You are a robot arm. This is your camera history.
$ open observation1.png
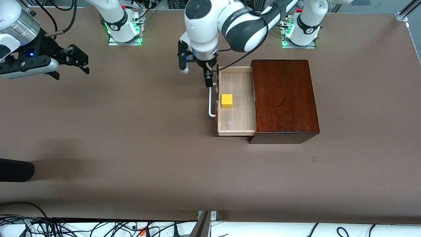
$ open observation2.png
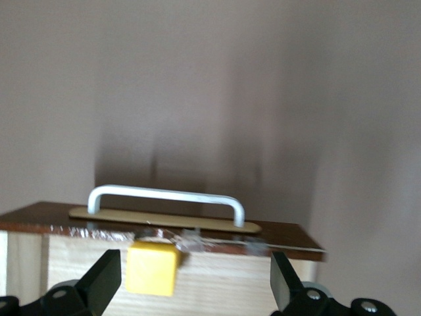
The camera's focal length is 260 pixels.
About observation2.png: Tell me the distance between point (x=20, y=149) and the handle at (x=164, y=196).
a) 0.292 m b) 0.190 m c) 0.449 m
a) 0.292 m
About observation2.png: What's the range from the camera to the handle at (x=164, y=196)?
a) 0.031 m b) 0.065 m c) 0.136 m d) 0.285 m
d) 0.285 m
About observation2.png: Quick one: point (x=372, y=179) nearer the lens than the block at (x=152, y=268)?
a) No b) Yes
a) No
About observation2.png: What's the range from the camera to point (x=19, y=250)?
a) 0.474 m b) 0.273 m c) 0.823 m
b) 0.273 m
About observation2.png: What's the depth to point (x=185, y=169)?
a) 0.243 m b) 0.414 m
b) 0.414 m
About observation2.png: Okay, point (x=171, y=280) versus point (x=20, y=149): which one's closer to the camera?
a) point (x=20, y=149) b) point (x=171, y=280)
b) point (x=171, y=280)
